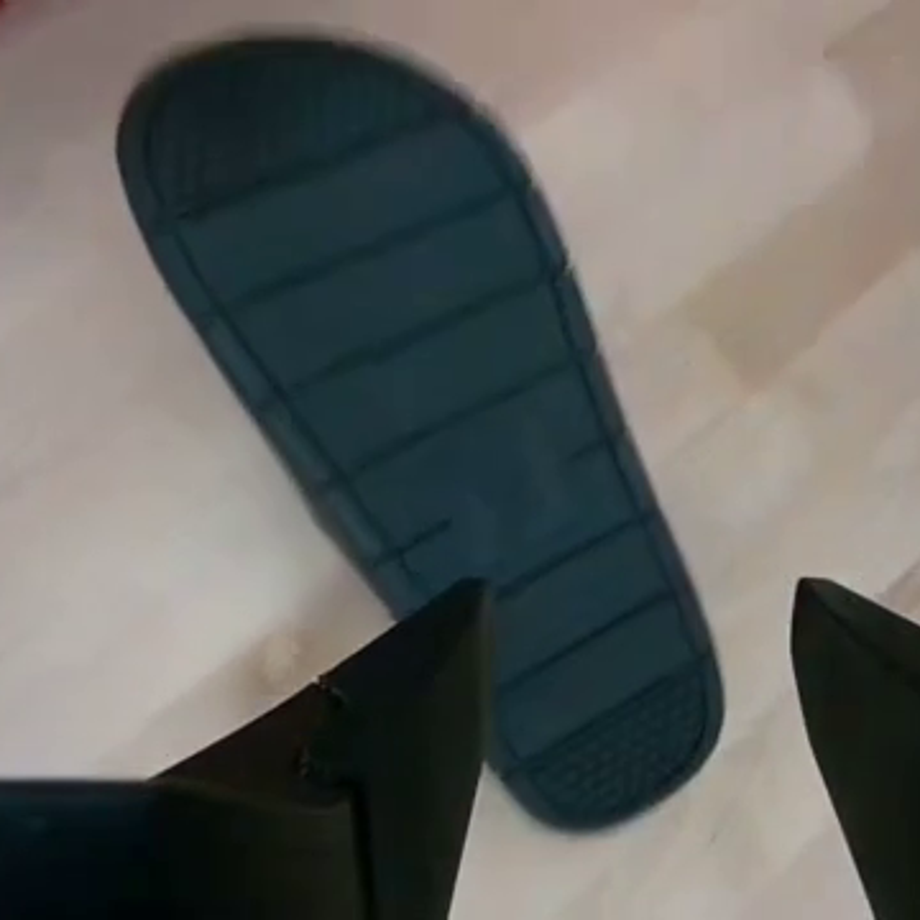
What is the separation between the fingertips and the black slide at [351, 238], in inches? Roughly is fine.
Looks like 6 in.
